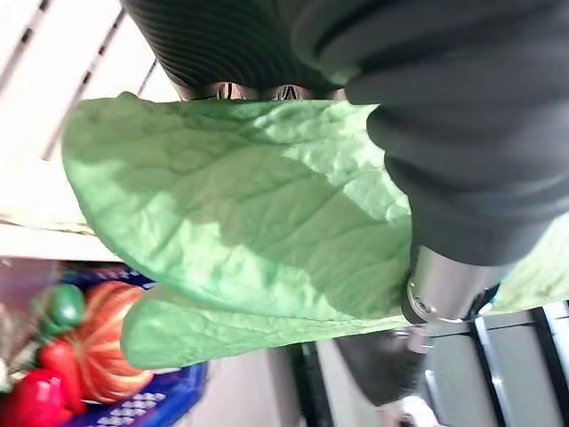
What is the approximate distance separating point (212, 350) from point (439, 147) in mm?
122

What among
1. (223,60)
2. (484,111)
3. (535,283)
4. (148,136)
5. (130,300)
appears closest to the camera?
(484,111)

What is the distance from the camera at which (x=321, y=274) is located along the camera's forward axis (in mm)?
103

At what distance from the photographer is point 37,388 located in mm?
447

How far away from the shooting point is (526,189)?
0.175 ft

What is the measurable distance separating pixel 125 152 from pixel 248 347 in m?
0.094

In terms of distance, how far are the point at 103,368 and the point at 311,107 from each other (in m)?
0.658

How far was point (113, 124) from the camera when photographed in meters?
0.092

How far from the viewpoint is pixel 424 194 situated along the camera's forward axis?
66 millimetres

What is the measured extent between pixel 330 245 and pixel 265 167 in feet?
0.119

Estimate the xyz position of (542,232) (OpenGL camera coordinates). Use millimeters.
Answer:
(57, -1, -63)

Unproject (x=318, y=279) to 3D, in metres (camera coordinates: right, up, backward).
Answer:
(0.011, -0.019, -0.103)

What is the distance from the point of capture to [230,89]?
8.9 centimetres

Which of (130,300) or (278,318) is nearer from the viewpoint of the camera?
(278,318)

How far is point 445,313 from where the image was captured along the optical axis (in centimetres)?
8.8

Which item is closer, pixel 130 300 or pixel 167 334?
pixel 167 334

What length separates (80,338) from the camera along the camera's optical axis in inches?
21.06

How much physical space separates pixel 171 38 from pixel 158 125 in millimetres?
34

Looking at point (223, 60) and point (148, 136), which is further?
point (148, 136)

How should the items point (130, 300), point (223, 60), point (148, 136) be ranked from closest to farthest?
point (223, 60) < point (148, 136) < point (130, 300)

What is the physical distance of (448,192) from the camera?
62 millimetres

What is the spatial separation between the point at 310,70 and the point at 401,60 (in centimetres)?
3.7

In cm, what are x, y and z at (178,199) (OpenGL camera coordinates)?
(-3.8, 1.0, -9.5)
